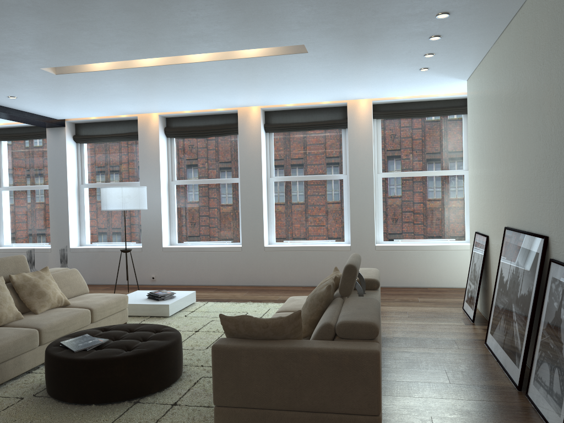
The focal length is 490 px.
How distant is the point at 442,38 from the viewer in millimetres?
4818

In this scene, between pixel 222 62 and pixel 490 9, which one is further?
pixel 222 62

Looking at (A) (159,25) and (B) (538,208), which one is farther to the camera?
(A) (159,25)

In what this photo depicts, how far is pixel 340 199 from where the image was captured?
8297 millimetres

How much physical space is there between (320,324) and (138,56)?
3.56 metres

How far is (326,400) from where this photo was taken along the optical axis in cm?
281

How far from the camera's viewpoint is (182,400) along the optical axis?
352 centimetres

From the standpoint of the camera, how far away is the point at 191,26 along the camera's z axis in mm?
4302

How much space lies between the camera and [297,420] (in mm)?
2843

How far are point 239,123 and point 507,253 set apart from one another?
507 centimetres

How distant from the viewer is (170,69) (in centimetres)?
564

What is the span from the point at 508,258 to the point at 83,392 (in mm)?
3679

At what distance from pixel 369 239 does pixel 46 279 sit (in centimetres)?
477

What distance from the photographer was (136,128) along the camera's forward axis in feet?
29.4

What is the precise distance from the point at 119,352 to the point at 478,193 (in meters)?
4.52

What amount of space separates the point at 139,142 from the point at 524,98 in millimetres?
6474

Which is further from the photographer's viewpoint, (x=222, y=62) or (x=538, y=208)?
(x=222, y=62)

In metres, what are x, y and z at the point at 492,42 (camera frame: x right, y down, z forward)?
(2.15, -1.72, 4.98)

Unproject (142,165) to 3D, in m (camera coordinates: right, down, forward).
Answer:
(-2.46, -0.81, 8.64)

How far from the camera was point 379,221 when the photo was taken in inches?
322

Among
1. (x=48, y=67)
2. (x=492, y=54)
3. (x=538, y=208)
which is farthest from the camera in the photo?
(x=48, y=67)

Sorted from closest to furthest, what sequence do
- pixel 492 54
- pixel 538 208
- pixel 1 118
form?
1. pixel 538 208
2. pixel 492 54
3. pixel 1 118

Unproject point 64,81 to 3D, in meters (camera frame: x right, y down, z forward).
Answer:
(-2.71, -1.62, 6.09)
